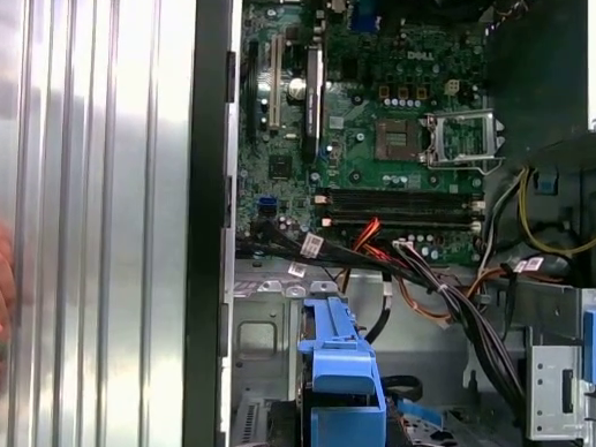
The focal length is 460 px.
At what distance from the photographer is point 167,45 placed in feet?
1.481

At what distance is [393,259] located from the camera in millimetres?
378

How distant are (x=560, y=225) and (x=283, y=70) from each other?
313mm

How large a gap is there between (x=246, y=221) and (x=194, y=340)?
6.88 inches

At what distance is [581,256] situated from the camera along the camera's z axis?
438 mm

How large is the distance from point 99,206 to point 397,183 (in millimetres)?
282

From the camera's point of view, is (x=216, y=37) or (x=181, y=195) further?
(x=181, y=195)

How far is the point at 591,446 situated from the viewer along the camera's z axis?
28.6 cm

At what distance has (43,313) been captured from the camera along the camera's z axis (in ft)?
1.406

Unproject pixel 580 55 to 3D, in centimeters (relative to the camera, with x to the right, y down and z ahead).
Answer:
(19.8, -11.7, 31.6)

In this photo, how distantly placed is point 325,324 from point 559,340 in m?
0.227

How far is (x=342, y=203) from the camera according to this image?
0.424 meters

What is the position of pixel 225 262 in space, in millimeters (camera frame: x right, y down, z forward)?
(-43, 23, 272)

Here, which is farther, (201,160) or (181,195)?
(181,195)

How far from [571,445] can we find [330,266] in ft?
0.674

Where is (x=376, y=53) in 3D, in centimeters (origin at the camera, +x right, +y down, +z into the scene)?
(7.6, -16.3, 44.2)

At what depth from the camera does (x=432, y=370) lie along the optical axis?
0.443 meters

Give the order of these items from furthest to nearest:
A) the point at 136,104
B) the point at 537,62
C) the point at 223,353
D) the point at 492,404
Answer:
the point at 136,104, the point at 492,404, the point at 537,62, the point at 223,353

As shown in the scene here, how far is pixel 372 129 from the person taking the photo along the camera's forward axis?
17.23 inches

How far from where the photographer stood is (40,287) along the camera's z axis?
432 mm

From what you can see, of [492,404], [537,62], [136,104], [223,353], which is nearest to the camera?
[223,353]

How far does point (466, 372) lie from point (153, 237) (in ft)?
1.013

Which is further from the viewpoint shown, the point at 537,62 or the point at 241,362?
the point at 241,362
